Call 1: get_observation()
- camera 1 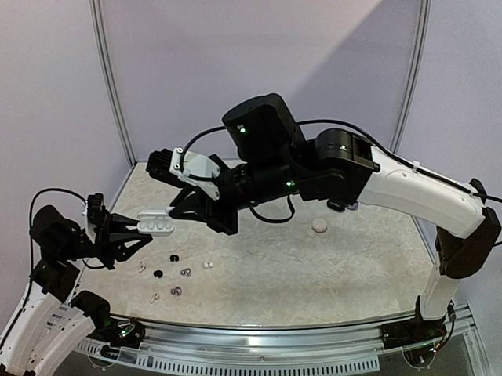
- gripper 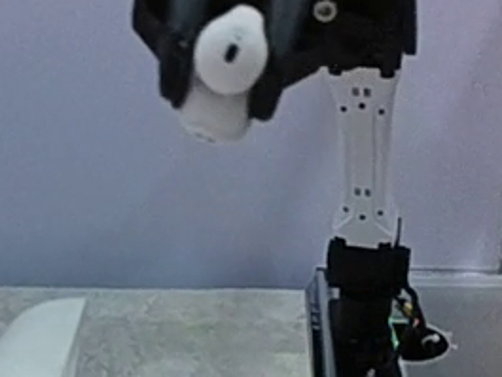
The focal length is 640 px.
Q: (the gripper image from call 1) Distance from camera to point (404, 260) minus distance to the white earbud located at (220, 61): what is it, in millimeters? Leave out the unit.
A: 565
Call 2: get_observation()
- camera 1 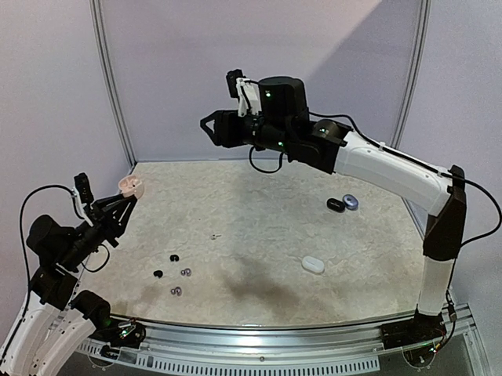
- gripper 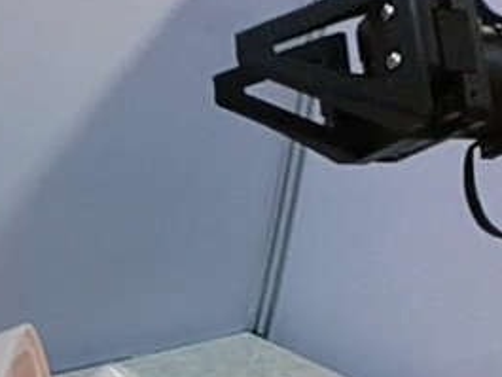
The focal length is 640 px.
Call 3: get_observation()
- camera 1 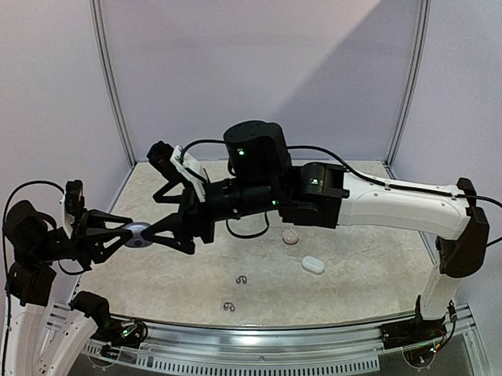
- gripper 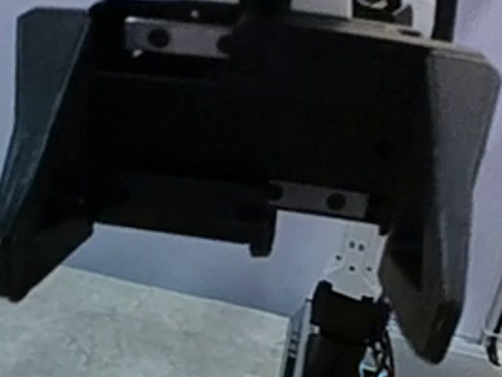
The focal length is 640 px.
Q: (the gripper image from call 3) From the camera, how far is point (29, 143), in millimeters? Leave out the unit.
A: 130
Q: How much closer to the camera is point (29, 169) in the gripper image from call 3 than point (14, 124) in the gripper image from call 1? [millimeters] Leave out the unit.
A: 771
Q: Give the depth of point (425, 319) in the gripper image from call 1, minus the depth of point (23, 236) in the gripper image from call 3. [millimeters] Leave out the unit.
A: 664
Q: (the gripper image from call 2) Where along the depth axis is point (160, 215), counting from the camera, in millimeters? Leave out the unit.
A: 903
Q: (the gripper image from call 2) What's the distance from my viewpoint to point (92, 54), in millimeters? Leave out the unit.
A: 755
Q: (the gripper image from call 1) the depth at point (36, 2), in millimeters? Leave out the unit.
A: 849
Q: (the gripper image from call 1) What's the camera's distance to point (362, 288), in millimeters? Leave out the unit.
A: 669
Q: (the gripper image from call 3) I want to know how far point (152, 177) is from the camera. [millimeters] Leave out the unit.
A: 185
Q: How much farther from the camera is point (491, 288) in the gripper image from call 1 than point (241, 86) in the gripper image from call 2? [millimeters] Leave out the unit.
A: 565
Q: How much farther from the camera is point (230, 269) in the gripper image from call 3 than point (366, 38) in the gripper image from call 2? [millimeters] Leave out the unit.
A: 690
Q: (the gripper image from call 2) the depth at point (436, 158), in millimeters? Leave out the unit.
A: 968
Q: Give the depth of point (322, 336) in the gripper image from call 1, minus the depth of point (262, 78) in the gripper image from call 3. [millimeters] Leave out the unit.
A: 587
